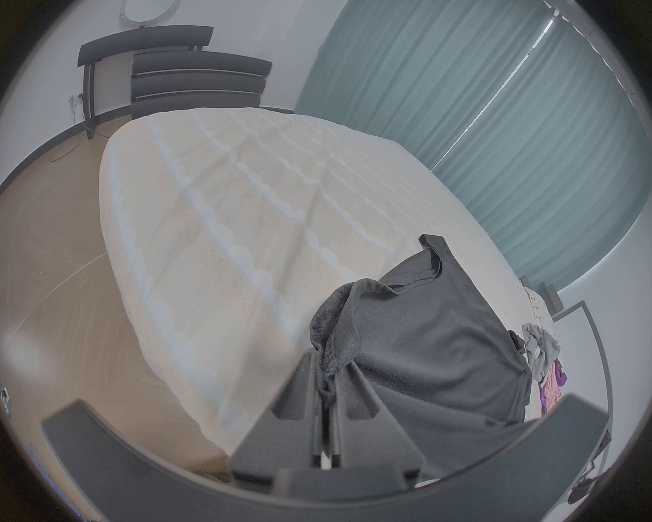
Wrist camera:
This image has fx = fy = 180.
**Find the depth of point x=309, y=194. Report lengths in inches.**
It's roughly 9.0 inches from the lens.

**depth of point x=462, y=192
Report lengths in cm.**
Point x=462, y=192 sits about 117.6 centimetres away.

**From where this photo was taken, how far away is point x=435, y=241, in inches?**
12.0 inches or so.

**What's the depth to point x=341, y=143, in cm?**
Its depth is about 43.7 centimetres.

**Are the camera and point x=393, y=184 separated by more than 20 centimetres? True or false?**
True.

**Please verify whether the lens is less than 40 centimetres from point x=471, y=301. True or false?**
True.

